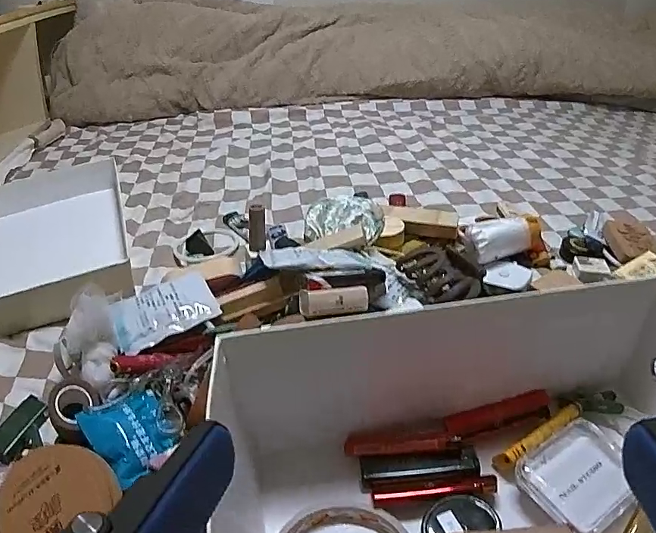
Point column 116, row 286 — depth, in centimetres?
Around 44.8 cm
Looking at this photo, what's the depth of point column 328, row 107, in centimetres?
Around 96.8 cm
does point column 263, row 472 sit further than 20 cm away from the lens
Yes
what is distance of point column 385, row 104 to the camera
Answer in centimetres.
Around 98.6 cm
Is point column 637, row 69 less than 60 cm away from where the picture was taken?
No
